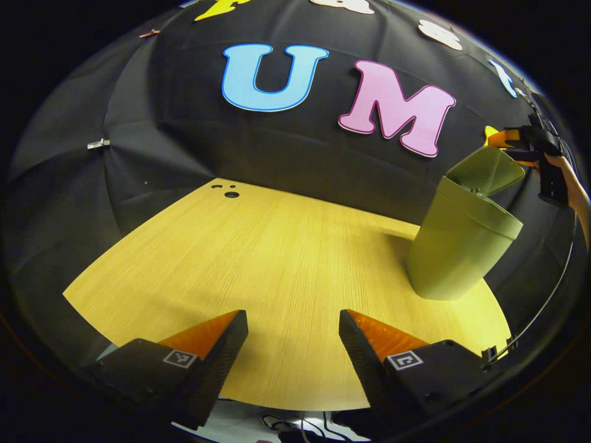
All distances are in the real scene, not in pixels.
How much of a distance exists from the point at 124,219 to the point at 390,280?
971mm

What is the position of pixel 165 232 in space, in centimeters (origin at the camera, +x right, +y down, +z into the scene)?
(-32.6, 3.0, 42.0)

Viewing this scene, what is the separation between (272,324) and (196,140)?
2.350 feet

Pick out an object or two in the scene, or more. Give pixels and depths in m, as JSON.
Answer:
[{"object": "olive-green plastic garbage bin", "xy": [455, 246], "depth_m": 0.294}, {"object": "pale wooden desktop", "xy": [267, 258], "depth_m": 0.429}]

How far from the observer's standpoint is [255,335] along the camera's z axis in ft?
0.827

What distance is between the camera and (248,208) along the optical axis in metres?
0.611

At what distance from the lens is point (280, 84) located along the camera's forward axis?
46.0 cm

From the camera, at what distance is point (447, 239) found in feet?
1.049

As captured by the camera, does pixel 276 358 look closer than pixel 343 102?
Yes

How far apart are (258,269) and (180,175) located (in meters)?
0.585

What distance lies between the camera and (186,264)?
0.351 meters

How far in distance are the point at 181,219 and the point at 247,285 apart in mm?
306

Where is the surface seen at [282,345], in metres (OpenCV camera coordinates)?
(-0.019, 0.213, 0.243)

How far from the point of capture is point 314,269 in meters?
0.422

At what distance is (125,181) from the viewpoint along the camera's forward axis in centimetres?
54.3

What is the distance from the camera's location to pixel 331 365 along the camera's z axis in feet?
0.714

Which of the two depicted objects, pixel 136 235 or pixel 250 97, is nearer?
pixel 136 235

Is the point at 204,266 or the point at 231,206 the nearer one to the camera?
the point at 204,266
